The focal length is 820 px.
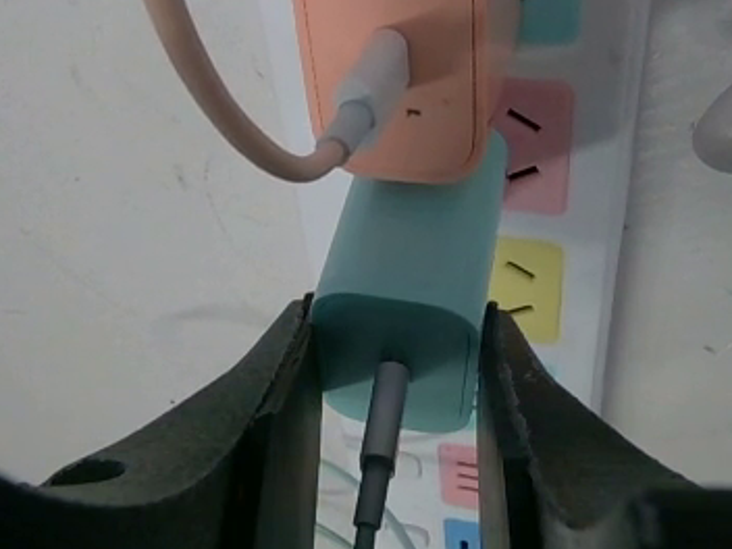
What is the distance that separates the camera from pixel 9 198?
278mm

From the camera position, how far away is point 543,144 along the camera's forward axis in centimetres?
16.6

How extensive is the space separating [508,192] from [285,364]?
0.08m

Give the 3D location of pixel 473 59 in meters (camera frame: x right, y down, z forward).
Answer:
(0.015, -0.030, 0.110)

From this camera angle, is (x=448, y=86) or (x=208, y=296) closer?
(x=448, y=86)

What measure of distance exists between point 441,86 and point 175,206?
6.25 inches

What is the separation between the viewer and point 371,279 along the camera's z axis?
12.7 centimetres

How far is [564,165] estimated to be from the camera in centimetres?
16.8

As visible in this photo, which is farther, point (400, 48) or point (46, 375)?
point (46, 375)

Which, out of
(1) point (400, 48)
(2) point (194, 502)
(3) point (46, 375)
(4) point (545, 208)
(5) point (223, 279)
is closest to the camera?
(2) point (194, 502)

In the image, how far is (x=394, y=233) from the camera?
0.13 m

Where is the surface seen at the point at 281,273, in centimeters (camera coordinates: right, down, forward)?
(-2.6, -0.1, 26.3)

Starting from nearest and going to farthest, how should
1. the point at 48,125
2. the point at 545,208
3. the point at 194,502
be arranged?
the point at 194,502, the point at 545,208, the point at 48,125

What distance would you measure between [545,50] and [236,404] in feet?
0.30

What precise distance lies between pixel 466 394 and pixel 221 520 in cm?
7.3

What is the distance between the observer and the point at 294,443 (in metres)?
0.10

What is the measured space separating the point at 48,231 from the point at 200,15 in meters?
0.11

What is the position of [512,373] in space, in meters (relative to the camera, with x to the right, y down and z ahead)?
(0.019, 0.013, 0.107)

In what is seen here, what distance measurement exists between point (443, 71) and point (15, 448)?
0.36 meters

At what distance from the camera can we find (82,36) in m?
0.22

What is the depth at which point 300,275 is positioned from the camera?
0.856 feet

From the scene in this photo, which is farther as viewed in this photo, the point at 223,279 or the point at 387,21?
the point at 223,279

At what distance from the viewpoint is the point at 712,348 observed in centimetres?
23.0
